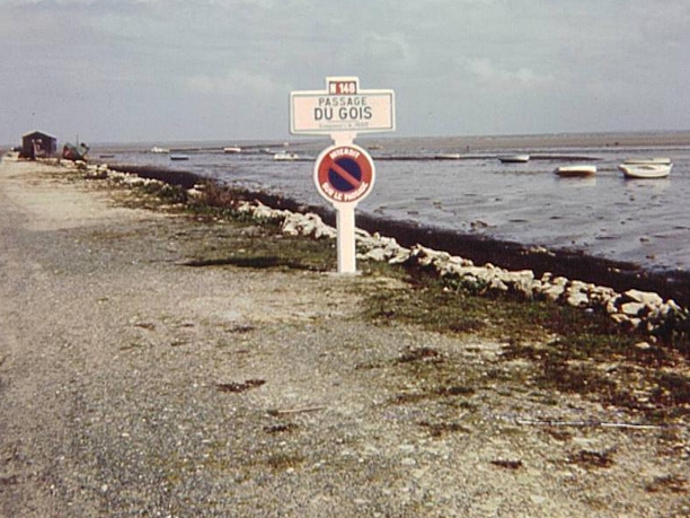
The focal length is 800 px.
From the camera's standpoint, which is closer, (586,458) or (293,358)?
(586,458)

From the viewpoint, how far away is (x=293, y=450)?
16.0 ft

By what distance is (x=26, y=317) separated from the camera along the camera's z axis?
867cm

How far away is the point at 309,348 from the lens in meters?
7.23

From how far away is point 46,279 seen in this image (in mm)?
11134

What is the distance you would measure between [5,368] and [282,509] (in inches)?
144

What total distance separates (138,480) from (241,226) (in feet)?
45.0

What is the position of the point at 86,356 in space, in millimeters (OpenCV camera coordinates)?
(-2287, 857, 7054)

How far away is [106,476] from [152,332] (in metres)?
3.43

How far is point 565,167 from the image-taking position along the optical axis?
160 ft

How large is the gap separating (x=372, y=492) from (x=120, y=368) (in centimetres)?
312

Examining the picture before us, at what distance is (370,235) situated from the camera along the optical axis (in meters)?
20.6

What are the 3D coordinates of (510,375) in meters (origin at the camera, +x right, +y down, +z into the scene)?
(1.30, 0.91, 6.29)

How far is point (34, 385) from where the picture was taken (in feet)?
20.5

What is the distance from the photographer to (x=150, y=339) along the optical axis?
7630 mm

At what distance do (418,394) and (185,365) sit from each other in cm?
207

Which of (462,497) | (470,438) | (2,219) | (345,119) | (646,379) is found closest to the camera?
(462,497)

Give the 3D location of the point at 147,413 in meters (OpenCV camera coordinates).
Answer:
(-1.38, 1.07, 5.55)

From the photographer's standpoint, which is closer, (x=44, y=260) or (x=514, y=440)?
(x=514, y=440)

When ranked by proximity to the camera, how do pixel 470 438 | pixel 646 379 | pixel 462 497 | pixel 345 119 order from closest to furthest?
1. pixel 462 497
2. pixel 470 438
3. pixel 646 379
4. pixel 345 119

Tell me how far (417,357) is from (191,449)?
2.53 metres

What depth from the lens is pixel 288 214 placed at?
68.3 ft

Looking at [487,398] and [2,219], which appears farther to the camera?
[2,219]
